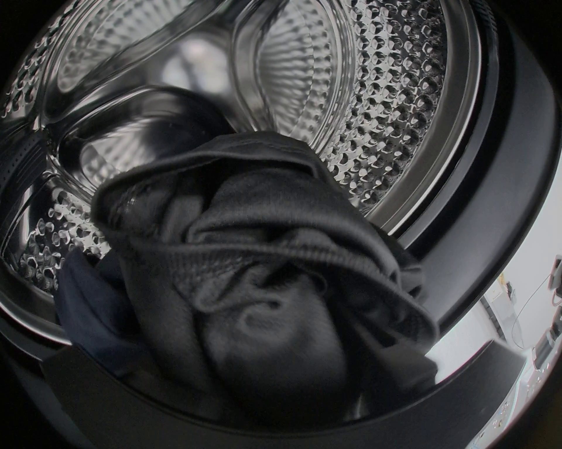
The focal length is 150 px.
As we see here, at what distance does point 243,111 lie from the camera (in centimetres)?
17.3

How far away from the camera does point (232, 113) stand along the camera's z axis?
168 mm

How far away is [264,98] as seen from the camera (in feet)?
0.554

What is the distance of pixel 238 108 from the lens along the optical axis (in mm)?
167

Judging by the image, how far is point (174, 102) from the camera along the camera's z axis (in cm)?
12.5

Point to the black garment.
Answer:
(264, 280)

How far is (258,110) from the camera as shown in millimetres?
181

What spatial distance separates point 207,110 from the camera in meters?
0.152

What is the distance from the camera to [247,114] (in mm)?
178

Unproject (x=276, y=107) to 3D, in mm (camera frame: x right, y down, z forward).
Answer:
(-7, -171, 188)

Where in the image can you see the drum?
(305, 75)

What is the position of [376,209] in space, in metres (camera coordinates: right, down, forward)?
(0.172, -0.026, 0.245)
